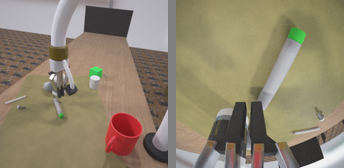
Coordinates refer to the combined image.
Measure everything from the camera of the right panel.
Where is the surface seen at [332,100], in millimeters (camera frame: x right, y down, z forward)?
(148, 33, 139)

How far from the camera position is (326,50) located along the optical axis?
0.092 metres

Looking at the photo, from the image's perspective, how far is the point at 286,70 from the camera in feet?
0.296

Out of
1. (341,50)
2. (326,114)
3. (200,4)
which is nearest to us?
(200,4)

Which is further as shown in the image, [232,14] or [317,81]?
[317,81]

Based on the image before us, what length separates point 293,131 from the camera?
0.183 meters

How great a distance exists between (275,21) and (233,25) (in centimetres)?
4.6

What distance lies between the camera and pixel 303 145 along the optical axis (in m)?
1.217

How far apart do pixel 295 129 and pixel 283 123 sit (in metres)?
0.051

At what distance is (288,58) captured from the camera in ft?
0.272

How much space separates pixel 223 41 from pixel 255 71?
5.2 centimetres

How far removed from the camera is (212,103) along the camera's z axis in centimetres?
13.2

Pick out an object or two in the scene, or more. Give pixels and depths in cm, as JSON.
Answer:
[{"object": "marker", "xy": [282, 65], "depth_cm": 8.7}, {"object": "bolt", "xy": [321, 117], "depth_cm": 14.8}, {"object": "pencil", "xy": [305, 131], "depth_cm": 18.0}]

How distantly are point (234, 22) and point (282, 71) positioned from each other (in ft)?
0.241

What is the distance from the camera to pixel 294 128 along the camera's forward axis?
17.7 centimetres

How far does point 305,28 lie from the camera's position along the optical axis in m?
0.081

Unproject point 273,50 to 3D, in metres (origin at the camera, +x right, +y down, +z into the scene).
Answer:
(0.015, -0.037, 0.095)

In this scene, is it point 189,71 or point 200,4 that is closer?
point 200,4
